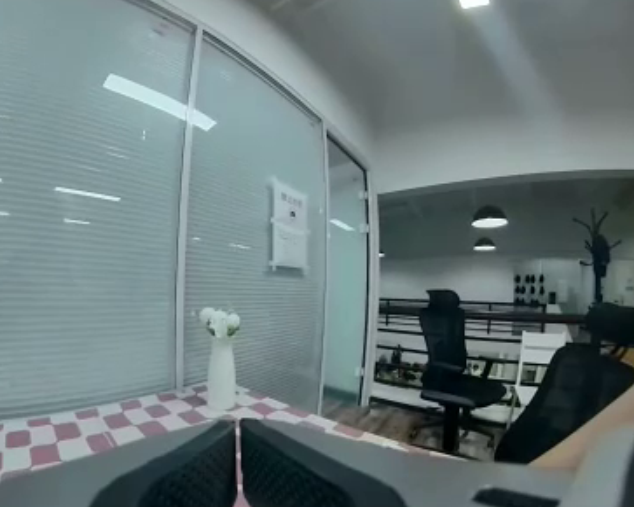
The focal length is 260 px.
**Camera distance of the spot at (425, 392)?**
108.0 cm

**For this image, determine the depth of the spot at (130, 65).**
72.5 cm

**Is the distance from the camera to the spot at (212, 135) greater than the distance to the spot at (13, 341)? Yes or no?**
yes

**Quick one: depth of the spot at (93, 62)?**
60.0 cm

